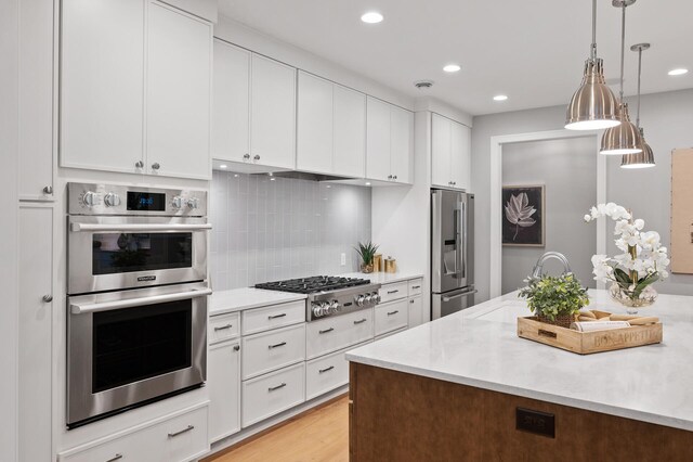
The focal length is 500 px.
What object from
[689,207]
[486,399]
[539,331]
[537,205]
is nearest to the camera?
[486,399]

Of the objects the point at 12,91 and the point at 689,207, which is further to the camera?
the point at 689,207

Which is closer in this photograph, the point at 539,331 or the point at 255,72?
the point at 539,331

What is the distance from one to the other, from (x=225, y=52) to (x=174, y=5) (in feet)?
1.68

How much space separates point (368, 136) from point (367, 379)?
9.38ft

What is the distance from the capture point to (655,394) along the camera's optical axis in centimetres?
148

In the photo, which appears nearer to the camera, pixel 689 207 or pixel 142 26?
pixel 142 26

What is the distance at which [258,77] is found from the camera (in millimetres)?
3285

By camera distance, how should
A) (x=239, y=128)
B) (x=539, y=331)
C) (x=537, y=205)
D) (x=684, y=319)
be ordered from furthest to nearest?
(x=537, y=205) → (x=239, y=128) → (x=684, y=319) → (x=539, y=331)

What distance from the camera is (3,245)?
181 centimetres

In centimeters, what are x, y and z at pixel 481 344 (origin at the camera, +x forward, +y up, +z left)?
(206, -46, -55)

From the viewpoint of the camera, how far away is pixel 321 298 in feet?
11.9

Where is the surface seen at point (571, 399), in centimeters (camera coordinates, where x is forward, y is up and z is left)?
(145, -49, -65)

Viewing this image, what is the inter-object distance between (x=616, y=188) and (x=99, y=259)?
15.2ft

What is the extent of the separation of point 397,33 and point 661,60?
6.89 feet

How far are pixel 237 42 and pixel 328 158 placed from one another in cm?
113

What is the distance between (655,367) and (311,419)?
2.36m

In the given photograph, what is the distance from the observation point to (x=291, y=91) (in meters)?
3.56

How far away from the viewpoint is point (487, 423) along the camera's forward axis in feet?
5.36

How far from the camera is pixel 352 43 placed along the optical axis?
11.5 ft

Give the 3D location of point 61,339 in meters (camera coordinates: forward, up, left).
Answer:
(2.14, -0.46, 1.22)

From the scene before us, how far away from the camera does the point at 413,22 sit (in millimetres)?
3139

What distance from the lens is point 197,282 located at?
2.70 metres
